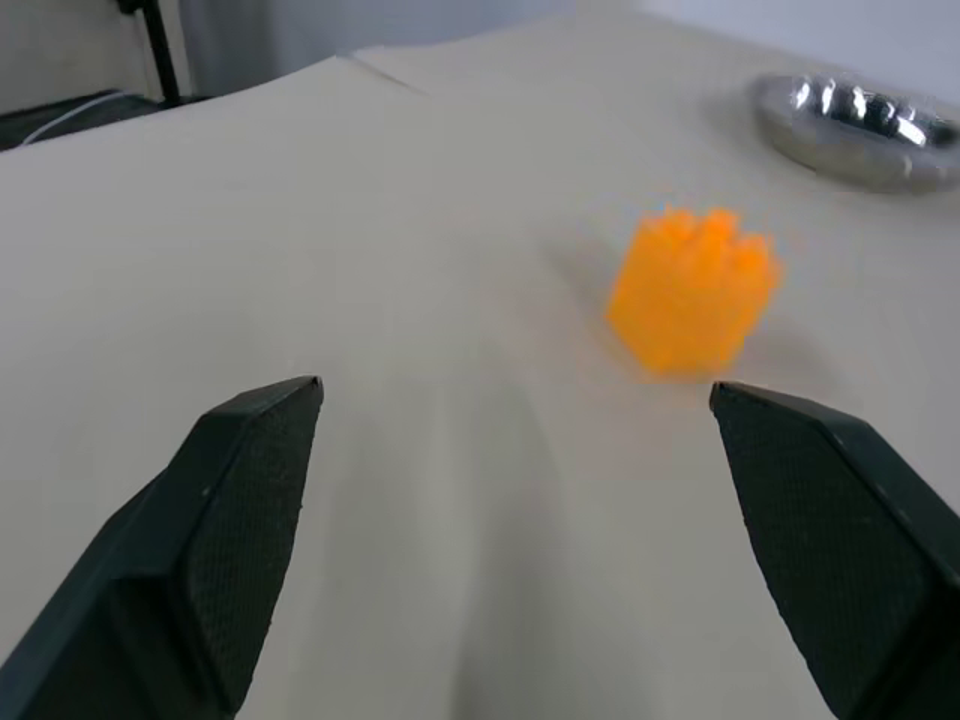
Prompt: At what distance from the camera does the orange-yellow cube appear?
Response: around 19.9 centimetres

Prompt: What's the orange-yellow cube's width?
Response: around 5.1 centimetres

